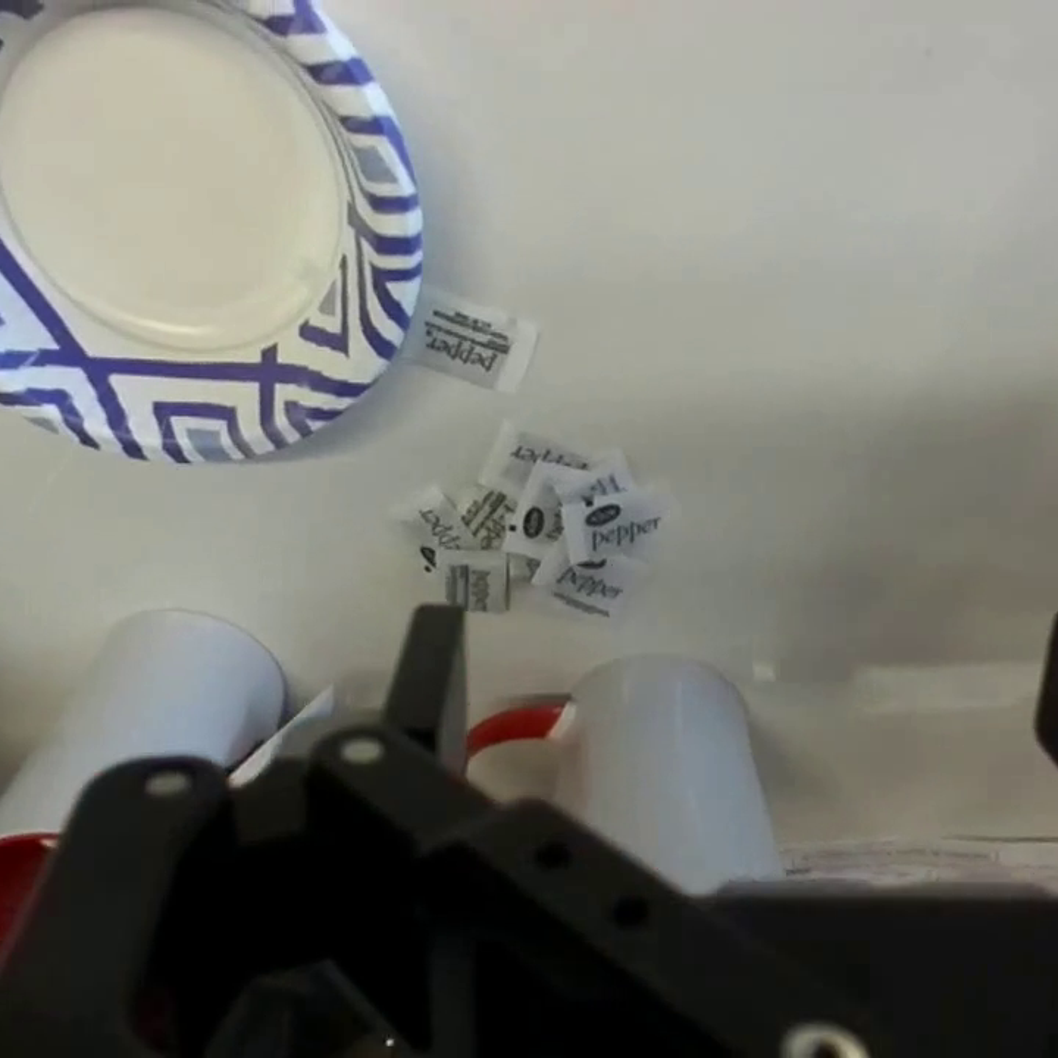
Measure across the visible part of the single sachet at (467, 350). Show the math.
Real size ≈ 2.4 cm
Opposite edges: (458, 378), (483, 307)
Size in pixels = √((483 - 458)² + (378 - 307)²) = 75 px
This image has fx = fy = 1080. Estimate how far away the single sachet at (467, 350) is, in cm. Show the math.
Distance = focal length · real size / size in pixels = 1080 · 2.4 / 75 = 34.6 cm
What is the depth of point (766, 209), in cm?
30.9
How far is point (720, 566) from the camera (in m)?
0.39
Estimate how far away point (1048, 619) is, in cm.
39.5
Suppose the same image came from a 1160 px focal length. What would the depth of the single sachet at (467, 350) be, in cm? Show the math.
Distance = focal length · real size / size in pixels = 1160 · 2.4 / 75 = 37.1 cm
